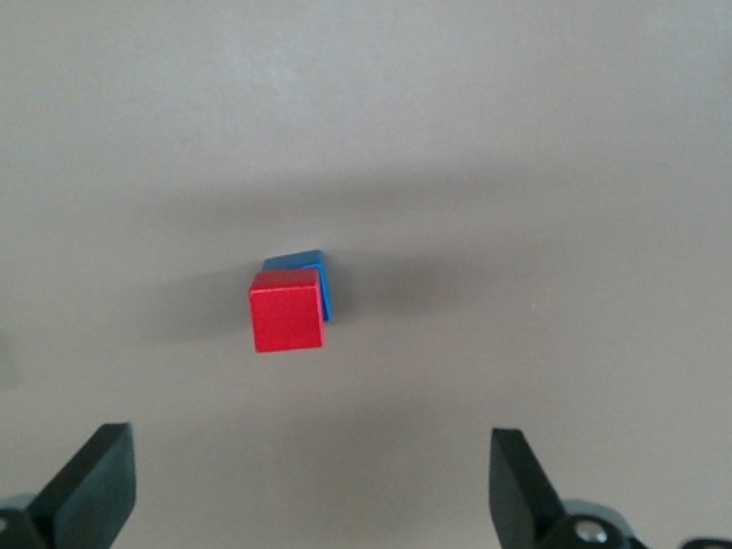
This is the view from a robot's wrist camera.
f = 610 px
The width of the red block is 0.050 metres.
